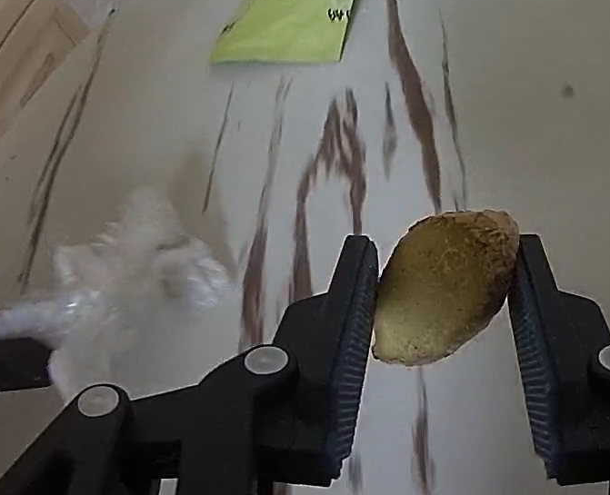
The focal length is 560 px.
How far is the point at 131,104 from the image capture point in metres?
0.30

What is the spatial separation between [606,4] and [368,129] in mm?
116

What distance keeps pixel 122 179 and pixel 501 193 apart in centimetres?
18.1

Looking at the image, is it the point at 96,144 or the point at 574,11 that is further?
the point at 96,144

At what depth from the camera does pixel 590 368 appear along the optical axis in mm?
77

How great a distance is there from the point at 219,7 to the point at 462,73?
17.2cm

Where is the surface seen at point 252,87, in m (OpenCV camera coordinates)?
(-0.026, -0.074, 0.258)

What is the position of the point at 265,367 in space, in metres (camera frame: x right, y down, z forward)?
(-0.007, 0.019, 0.088)

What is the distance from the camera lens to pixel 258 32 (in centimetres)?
26.8

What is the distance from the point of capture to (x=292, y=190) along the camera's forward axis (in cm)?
21.7

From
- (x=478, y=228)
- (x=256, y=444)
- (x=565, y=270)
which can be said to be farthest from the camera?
(x=565, y=270)

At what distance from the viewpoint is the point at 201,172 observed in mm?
243

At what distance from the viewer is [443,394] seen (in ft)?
0.51

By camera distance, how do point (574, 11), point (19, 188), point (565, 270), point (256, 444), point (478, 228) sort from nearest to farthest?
point (256, 444)
point (478, 228)
point (565, 270)
point (574, 11)
point (19, 188)

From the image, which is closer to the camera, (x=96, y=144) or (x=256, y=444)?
(x=256, y=444)

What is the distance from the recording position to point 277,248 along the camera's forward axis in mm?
207

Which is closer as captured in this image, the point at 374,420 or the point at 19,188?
the point at 374,420

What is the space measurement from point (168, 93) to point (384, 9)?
0.12 metres

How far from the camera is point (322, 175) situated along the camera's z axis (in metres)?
0.21

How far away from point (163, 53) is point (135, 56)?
0.03 m

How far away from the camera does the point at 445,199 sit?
0.611 feet

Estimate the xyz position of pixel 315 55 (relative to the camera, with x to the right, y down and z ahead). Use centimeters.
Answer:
(0.3, -8.8, 25.0)

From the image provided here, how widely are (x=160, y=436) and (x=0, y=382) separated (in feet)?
0.38
